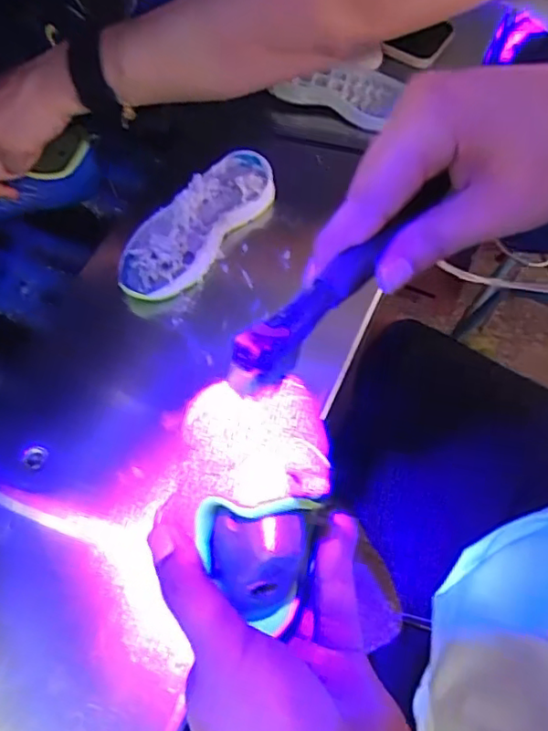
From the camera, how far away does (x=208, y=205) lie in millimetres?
539

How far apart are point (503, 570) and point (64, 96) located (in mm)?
482

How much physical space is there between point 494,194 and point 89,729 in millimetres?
539

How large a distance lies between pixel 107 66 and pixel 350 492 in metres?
0.451

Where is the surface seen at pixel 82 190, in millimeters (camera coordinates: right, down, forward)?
(-192, -176, 594)

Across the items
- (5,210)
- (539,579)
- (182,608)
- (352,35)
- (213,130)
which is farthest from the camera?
(213,130)

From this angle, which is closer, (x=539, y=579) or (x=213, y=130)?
(x=539, y=579)

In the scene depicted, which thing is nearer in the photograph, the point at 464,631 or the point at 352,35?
the point at 464,631

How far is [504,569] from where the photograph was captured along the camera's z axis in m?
0.395

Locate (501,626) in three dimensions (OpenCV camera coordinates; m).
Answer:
(0.137, 0.157, 0.364)

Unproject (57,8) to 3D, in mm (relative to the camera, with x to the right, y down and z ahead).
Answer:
(-250, -411, 678)

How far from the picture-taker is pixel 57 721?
51.6 cm

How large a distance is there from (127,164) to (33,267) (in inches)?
6.17

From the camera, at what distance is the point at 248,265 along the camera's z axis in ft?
1.726

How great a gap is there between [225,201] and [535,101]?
33.1cm

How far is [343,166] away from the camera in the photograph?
0.640 meters

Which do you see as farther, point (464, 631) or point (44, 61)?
point (44, 61)

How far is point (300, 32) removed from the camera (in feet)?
1.423

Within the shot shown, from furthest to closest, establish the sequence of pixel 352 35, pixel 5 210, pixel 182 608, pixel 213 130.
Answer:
pixel 213 130
pixel 5 210
pixel 352 35
pixel 182 608

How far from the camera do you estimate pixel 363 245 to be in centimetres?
25.7

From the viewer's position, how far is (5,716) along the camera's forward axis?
19.42 inches

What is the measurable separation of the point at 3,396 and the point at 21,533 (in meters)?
0.131

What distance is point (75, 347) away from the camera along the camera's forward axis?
591mm
